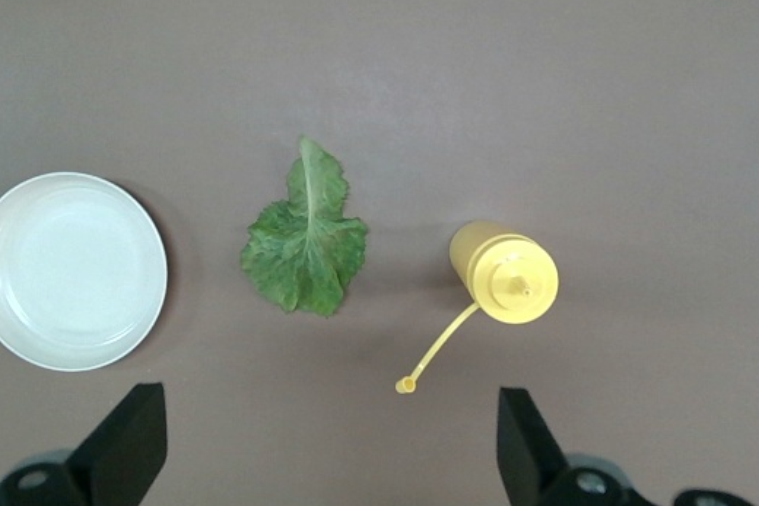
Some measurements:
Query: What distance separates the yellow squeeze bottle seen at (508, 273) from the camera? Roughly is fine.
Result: about 0.39 m
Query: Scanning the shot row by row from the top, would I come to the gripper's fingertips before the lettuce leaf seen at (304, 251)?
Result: no
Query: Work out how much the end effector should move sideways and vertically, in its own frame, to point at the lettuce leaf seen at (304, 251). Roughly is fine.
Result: left: 0.05 m / down: 0.04 m
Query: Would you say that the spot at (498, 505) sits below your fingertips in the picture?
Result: yes
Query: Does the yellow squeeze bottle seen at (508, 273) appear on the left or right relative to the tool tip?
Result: right
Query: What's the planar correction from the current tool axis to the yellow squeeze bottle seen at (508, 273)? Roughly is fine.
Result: right: 0.11 m / down: 0.02 m
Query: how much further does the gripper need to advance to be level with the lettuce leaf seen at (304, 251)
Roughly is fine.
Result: about 0.39 m
